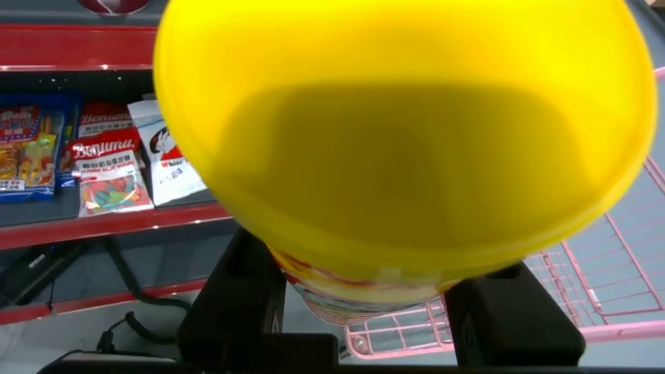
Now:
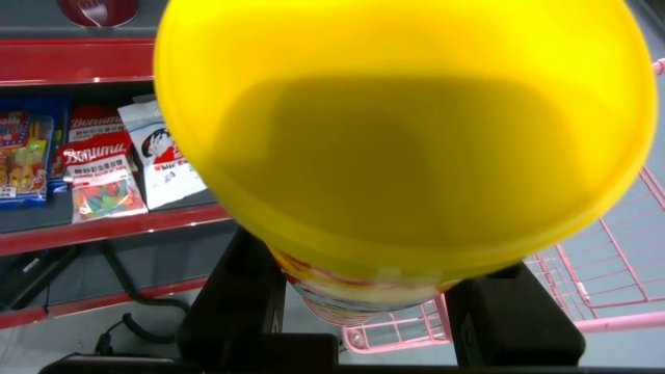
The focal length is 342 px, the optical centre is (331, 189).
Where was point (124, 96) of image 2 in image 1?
[134, 92]
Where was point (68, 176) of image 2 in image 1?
[76, 170]
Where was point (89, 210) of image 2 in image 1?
[96, 204]
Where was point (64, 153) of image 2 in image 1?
[74, 147]
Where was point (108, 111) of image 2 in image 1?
[118, 108]
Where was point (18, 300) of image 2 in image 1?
[22, 296]
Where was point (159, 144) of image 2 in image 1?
[167, 141]
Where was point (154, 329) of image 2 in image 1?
[156, 329]
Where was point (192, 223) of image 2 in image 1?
[197, 221]
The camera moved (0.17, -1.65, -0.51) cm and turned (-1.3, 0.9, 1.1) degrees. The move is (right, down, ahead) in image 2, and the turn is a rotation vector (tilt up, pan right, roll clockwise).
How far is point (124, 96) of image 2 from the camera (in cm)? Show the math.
In image 1: (134, 92)
Lens distortion: small
Without the rotation = (134, 92) rotated by (1.3, -0.9, -1.1) degrees = (123, 87)
Disparity in y = 87 - 96 = -9 px, too small to triangulate
Depth by eye: about 75.3 cm
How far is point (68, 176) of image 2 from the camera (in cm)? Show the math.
In image 1: (76, 170)
Lens distortion: small
Without the rotation = (76, 170) rotated by (1.3, -0.9, -1.1) degrees = (67, 167)
Disparity in y = 167 - 176 = -9 px, too small to triangulate
Depth by eye: about 65.5 cm
